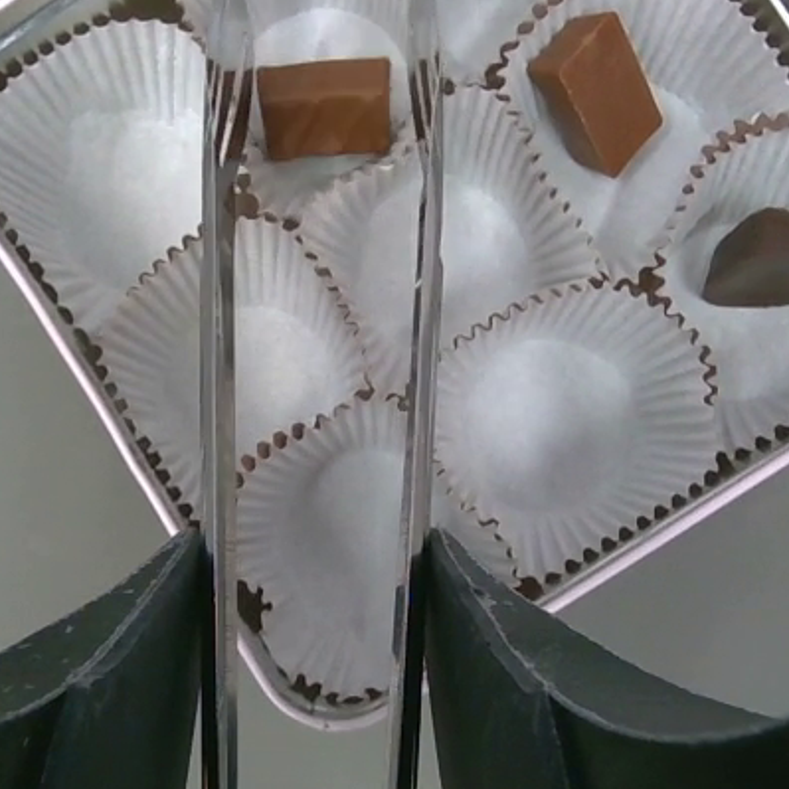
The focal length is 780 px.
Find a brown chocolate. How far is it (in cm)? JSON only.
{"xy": [592, 80], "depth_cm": 18.9}
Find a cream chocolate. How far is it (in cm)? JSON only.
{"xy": [772, 262], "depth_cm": 19.0}
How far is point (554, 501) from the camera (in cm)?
19.4
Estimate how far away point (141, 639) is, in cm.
9.2
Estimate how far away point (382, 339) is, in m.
0.20
